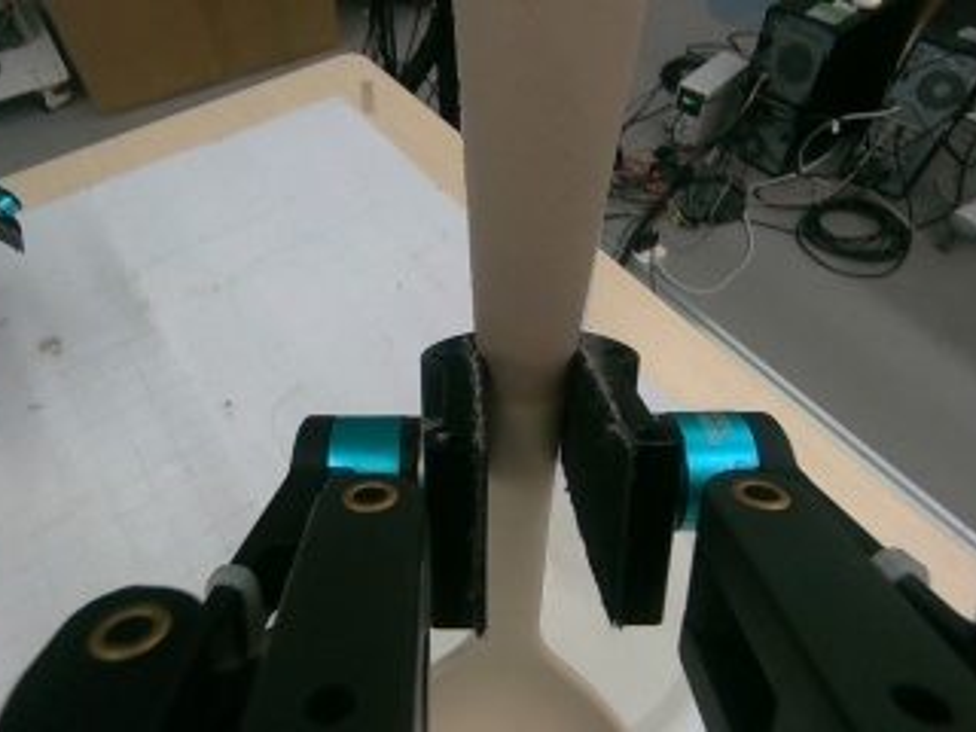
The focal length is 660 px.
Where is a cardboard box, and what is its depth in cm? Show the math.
Pixel: (157, 50)
Opposite edges: (71, 57), (306, 57)
Span in the image = 306 - 71 = 235 px
True span: about 64.3 cm
Distance = focal length * true span / span in the image = 660 * 64.3 / 235 = 180.6 cm
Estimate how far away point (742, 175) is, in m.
1.58
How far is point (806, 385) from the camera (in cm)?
121.7
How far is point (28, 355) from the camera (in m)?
0.49
